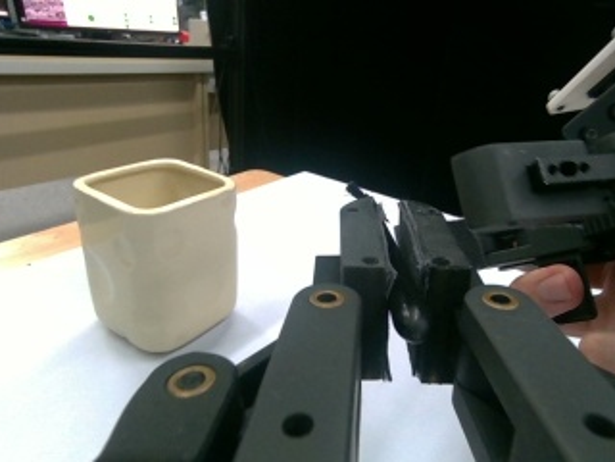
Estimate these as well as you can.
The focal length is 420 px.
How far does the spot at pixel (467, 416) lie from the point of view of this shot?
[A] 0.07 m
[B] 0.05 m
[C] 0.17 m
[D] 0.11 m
[A] 0.07 m

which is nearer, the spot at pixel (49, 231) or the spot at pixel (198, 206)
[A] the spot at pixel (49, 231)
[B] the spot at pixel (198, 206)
[B] the spot at pixel (198, 206)

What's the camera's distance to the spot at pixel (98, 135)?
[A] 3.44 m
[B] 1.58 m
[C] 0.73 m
[B] 1.58 m

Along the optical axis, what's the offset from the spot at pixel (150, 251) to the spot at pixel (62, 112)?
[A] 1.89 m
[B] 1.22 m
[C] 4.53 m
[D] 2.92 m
[B] 1.22 m

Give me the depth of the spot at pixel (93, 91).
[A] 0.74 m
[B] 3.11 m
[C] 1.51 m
[C] 1.51 m

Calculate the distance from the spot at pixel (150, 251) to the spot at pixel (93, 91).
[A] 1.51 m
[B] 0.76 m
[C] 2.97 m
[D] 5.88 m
[A] 1.51 m

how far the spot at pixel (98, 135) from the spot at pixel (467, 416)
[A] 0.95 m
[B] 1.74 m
[B] 1.74 m

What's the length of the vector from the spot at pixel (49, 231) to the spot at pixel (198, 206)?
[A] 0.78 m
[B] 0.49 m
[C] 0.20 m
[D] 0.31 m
[D] 0.31 m

